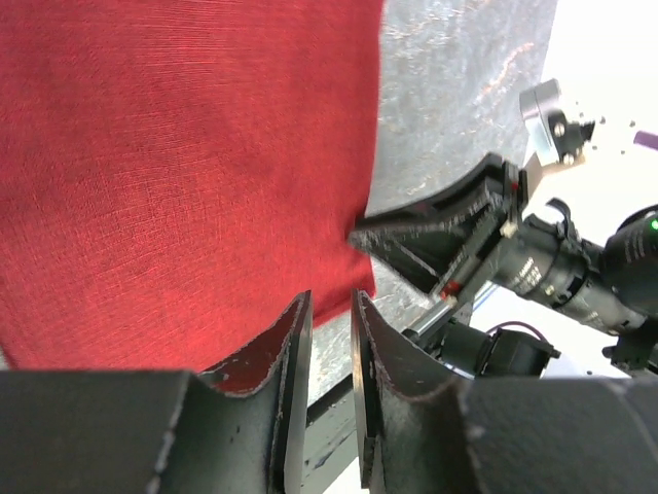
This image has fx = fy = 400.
The cloth near (188, 139) — left of the gripper or not? Write 1 for yes and 0 for no.
1
The cloth near (188, 139): how far in front of the fingers, along the direction the hand points?
Approximately 9.2 cm.
